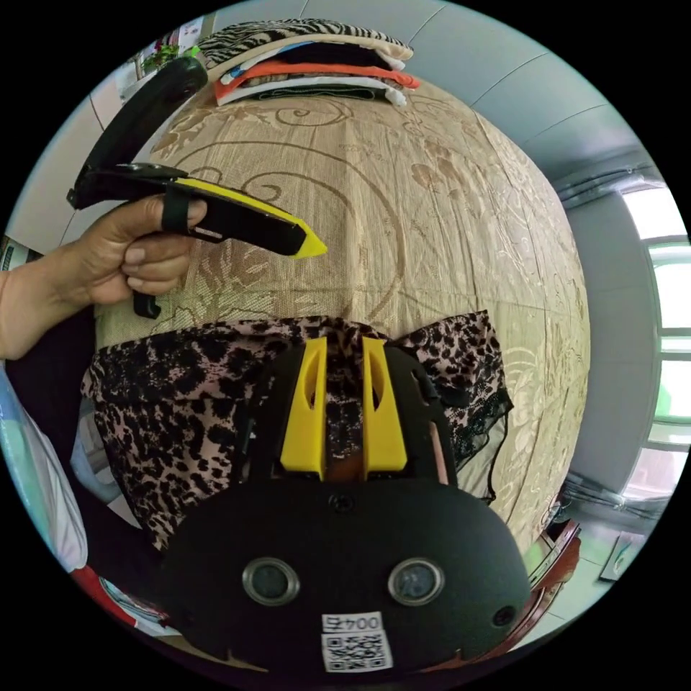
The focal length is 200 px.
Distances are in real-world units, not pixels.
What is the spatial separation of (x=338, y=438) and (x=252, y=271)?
0.233 m

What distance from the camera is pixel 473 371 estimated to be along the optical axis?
29.1 centimetres

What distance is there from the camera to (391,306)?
0.869ft

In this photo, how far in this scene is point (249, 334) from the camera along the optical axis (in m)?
0.213

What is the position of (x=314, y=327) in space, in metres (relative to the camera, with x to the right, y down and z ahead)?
(-0.039, -0.027, 0.234)

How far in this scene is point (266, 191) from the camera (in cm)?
21.1

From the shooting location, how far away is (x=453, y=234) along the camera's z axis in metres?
0.297

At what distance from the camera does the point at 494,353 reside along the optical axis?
31.2 cm

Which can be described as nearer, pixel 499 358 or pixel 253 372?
pixel 253 372

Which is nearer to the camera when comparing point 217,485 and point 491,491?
point 217,485

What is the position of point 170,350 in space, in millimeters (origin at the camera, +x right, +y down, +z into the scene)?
(-212, 0, 184)

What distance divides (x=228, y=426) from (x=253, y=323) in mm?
128

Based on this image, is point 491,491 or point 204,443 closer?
point 204,443

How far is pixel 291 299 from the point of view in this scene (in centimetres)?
22.8

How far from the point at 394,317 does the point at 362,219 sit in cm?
15.0

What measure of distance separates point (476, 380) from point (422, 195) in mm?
346

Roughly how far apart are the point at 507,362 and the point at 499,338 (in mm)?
64

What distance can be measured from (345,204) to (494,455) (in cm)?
58.1

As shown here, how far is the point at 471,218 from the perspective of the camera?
0.312 meters

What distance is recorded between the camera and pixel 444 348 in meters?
0.282

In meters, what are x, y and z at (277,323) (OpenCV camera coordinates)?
(-0.081, -0.031, 0.222)
